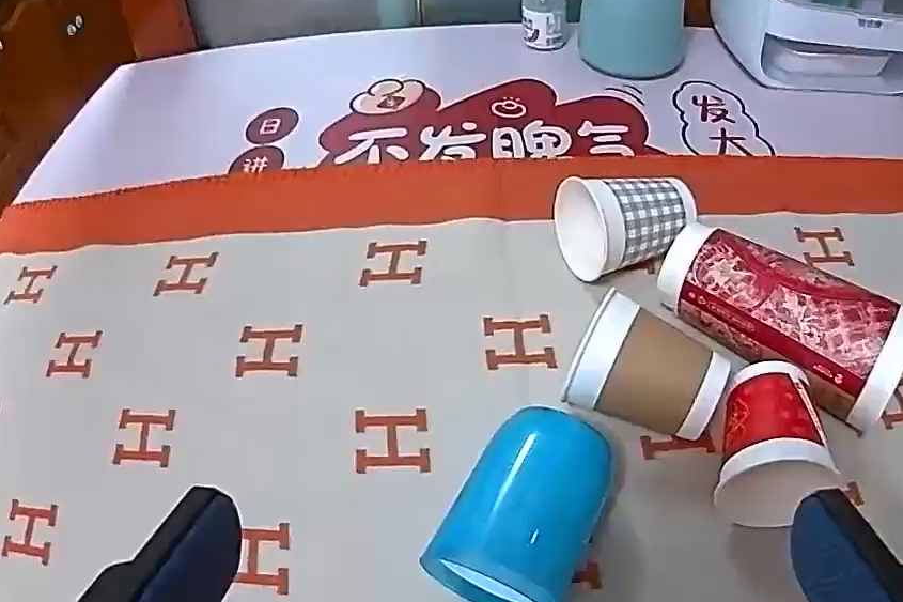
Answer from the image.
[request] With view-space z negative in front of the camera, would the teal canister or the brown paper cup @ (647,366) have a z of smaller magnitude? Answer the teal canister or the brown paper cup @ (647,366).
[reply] the brown paper cup
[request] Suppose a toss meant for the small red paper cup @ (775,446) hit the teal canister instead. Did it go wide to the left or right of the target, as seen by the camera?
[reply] left
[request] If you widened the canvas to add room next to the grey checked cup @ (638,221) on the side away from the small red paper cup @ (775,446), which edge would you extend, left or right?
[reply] left
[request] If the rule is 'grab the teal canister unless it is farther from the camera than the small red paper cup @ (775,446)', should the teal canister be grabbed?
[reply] no
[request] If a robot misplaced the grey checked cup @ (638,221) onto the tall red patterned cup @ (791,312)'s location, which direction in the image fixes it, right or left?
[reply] left
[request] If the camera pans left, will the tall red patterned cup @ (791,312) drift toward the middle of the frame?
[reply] no
